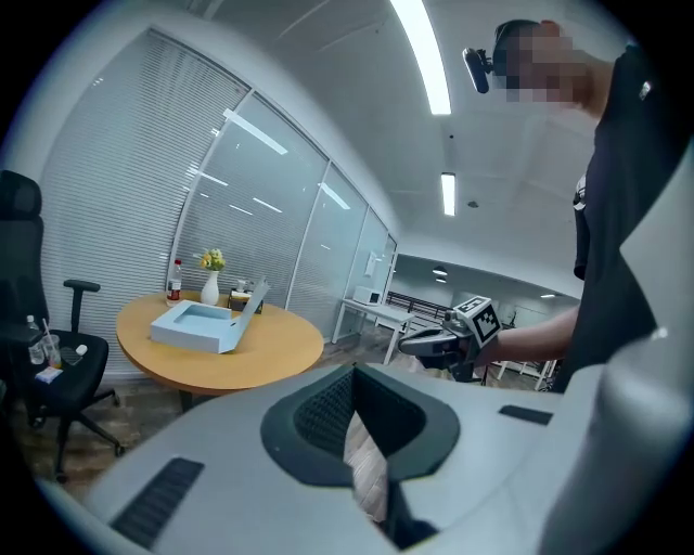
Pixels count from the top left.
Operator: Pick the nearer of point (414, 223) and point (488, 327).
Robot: Point (488, 327)
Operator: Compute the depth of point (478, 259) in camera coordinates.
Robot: 3.18 meters
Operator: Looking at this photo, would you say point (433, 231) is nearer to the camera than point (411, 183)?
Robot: No
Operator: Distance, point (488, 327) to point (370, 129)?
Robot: 2.89 meters
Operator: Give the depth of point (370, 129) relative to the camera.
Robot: 1.95 meters
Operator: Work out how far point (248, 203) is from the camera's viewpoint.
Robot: 1.13 meters
